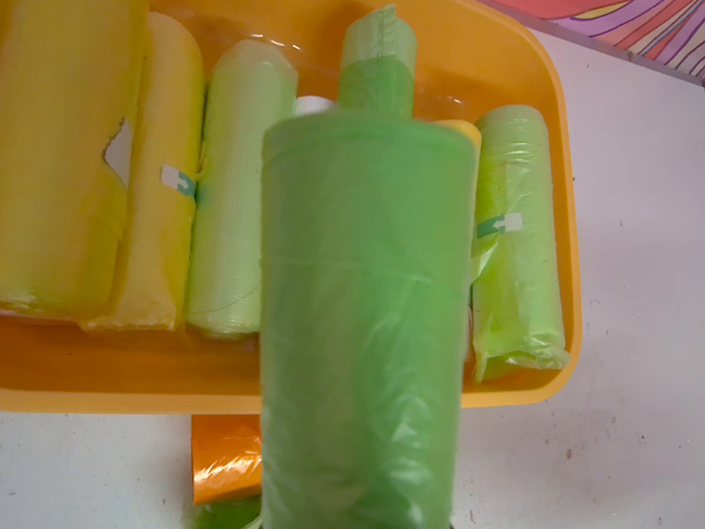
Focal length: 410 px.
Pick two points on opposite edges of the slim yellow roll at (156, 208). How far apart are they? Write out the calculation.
Physical span: about 15.1 cm
Opposite edges: (132, 328), (192, 36)
Span in the image = sqrt((192 - 132)^2 + (328 - 36)^2) = 298 px
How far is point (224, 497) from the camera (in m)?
0.208
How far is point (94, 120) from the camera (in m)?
0.157
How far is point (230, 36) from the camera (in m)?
0.272
